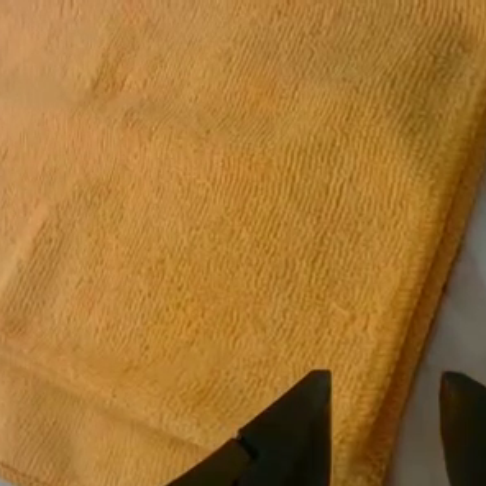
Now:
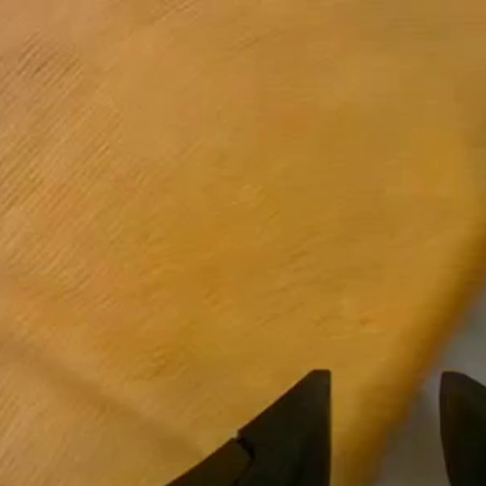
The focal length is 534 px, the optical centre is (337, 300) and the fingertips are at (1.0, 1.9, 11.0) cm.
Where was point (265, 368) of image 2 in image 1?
[276, 382]
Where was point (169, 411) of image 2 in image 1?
[206, 436]
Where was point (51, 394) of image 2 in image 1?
[140, 442]
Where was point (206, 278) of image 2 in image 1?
[222, 321]
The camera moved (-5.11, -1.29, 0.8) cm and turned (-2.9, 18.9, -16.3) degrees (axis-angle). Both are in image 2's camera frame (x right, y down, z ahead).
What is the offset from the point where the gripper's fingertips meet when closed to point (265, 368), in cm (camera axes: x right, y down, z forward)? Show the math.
Same point in image 1: (276, 382)
Lens distortion: small
With the camera's turn undone = (276, 382) rotated by (2.9, -18.9, 16.3) degrees = (67, 313)
Parallax in x = 67 - 265 = -198 px
Pixels from centre = 67 - 337 = -270 px
Depth = (focal length · move right - pixels from centre · move ahead) / parallax = (534 · (-5.11) - (-270) · 0.8) / (-198) = (-2728.74 - (-216)) / (-198) = -2512.74 / (-198) = 12.7 cm
Right of the camera = (x - centre x) · depth / focal length = (265 - 337) · 12.7 / 534 = -1.7 cm
Down from the camera = (y - centre y) · depth / focal length = (368 - 300) · 12.7 / 534 = 1.6 cm
Offset = (right, down, depth) - fingertips = (-1.7, 1.6, 12.7) - (1.0, 1.9, 11.0) = (-2.7, -0.3, 1.7) cm
Would the fingertips close on that exact spot? no
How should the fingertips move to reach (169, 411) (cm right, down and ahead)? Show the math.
Same point in image 1: (206, 436)
Lens distortion: small
With the camera's turn undone = (206, 436) rotated by (2.9, -18.9, 16.3) degrees = (-37, 351)
Parallax in x = -37 - 169 = -206 px
Pixels from centre = -37 - 337 = -374 px
Depth = (focal length · move right - pixels from centre · move ahead) / parallax = (534 · (-5.11) - (-374) · 0.8) / (-206) = (-2728.74 - (-299.2)) / (-206) = -2429.54 / (-206) = 11.8 cm
Right of the camera = (x - centre x) · depth / focal length = (169 - 337) · 11.8 / 534 = -3.7 cm
Down from the camera = (y - centre y) · depth / focal length = (411 - 300) · 11.8 / 534 = 2.5 cm
Offset = (right, down, depth) - fingertips = (-3.7, 2.5, 11.8) - (1.0, 1.9, 11.0) = (-4.7, 0.6, 0.8) cm
Would the fingertips close on that exact spot? maybe
